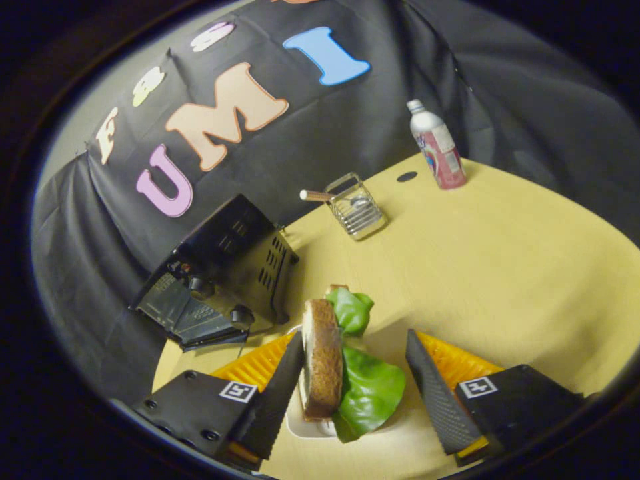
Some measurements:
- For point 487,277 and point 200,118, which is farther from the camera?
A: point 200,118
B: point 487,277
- A
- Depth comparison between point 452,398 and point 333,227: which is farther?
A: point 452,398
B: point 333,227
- B
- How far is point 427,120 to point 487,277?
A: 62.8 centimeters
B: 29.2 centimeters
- B
